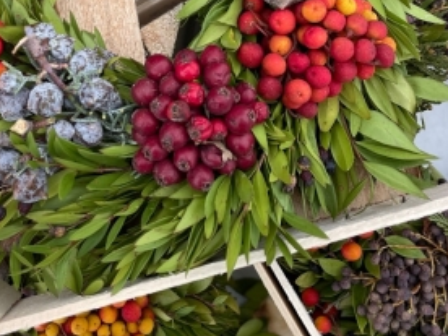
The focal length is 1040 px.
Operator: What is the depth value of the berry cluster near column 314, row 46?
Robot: 479 millimeters
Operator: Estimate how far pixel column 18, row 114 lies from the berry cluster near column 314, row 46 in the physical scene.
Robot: 143 millimeters
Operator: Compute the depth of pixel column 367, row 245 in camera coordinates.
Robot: 586 millimeters
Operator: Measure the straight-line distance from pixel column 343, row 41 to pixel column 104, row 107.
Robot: 117 millimeters
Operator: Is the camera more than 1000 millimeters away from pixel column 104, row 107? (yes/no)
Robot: No
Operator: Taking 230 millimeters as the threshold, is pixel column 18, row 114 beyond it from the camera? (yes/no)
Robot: Yes
